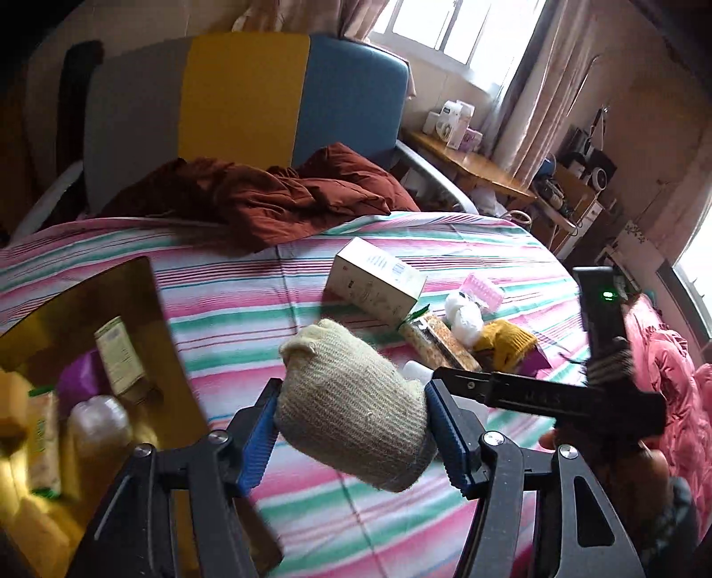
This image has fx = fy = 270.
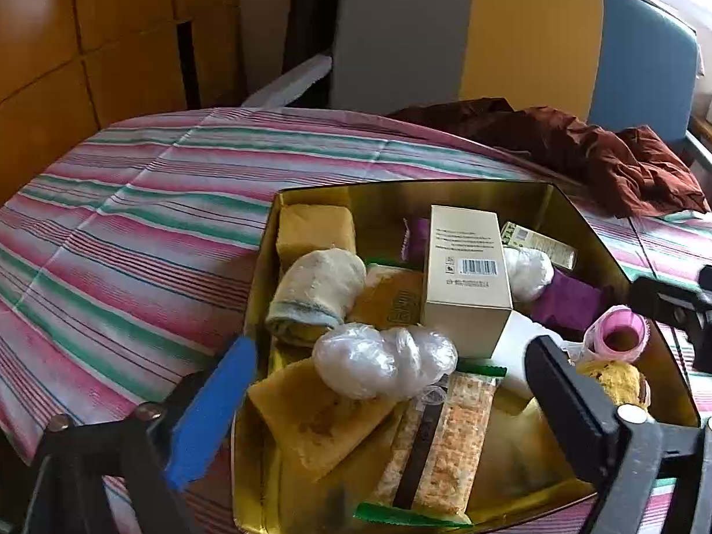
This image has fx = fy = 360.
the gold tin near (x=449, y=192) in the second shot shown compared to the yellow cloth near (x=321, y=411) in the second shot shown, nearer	the yellow cloth
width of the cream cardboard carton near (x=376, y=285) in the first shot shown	98 mm
